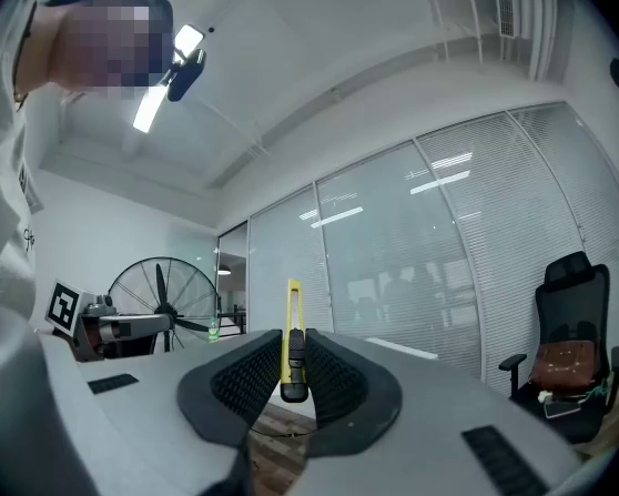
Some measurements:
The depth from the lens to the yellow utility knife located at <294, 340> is 4in.
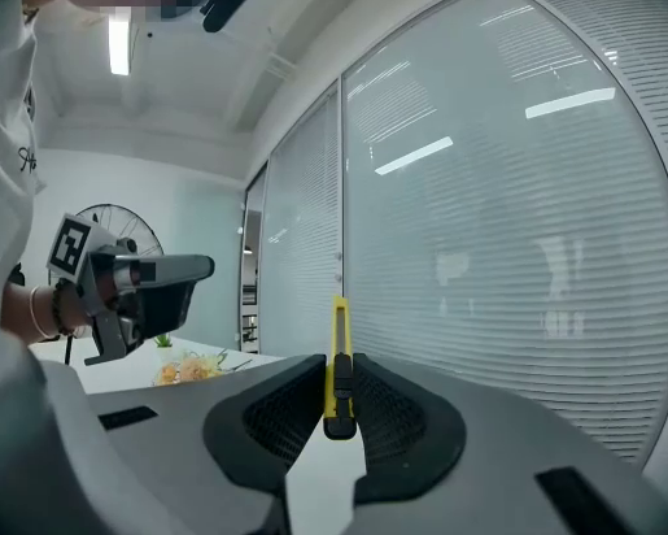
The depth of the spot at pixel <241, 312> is 92in.
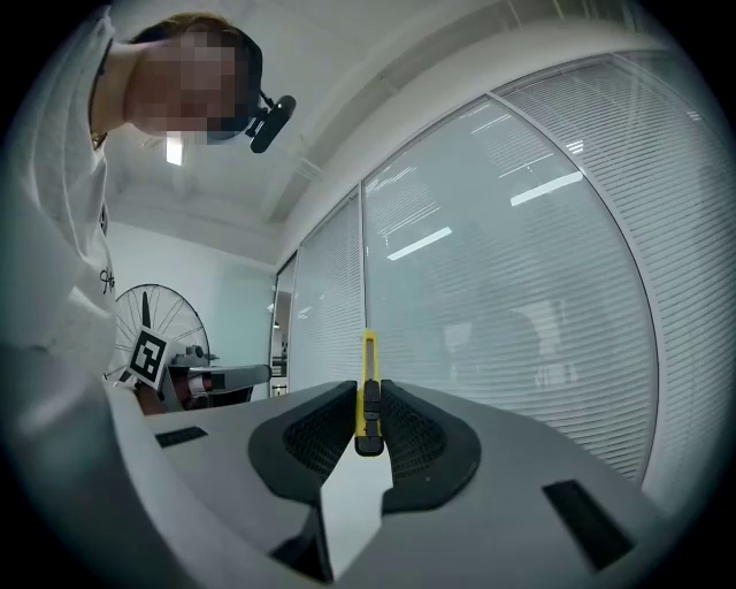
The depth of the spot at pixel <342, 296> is 43in.
